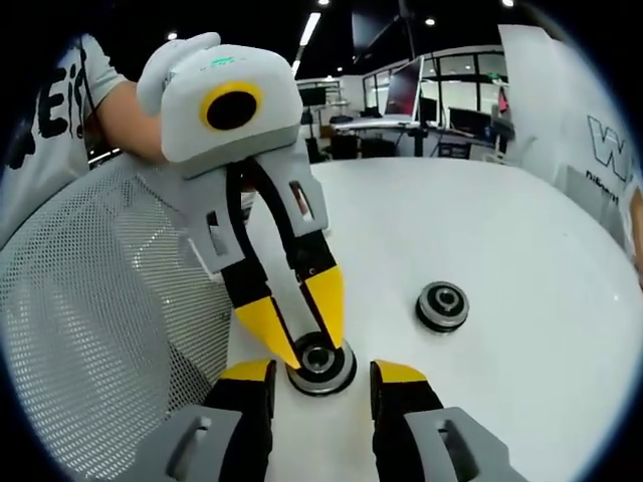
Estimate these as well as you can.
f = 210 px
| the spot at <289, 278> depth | 7.8in |
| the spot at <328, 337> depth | 4.7in |
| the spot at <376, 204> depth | 11.8in |
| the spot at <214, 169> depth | 3.9in |
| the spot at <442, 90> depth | 88.5in |
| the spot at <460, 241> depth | 8.4in |
